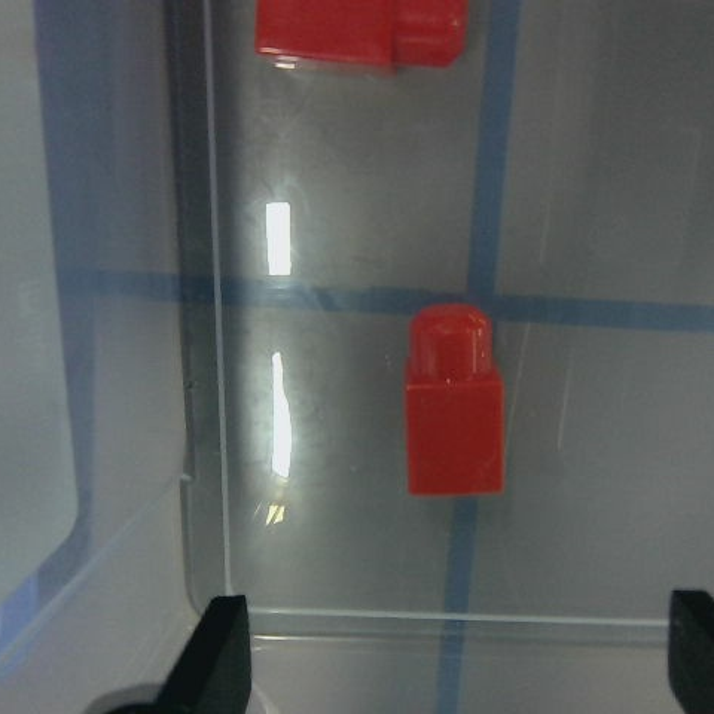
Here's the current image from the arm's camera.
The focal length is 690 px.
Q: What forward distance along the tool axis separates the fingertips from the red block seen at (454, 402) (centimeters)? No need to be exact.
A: 7 cm.
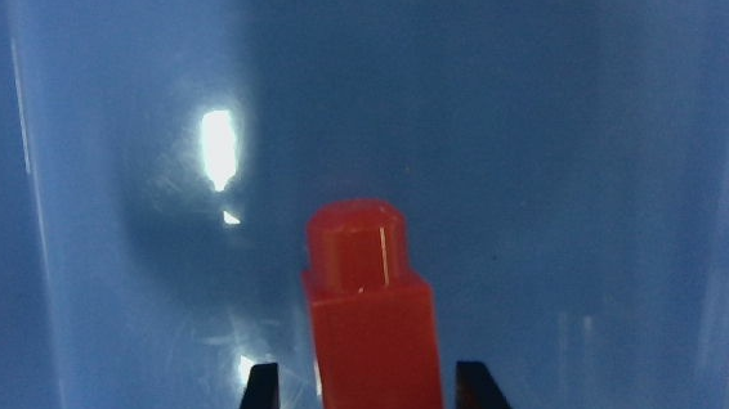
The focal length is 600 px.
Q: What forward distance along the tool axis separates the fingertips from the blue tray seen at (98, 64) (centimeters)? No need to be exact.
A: 2 cm.
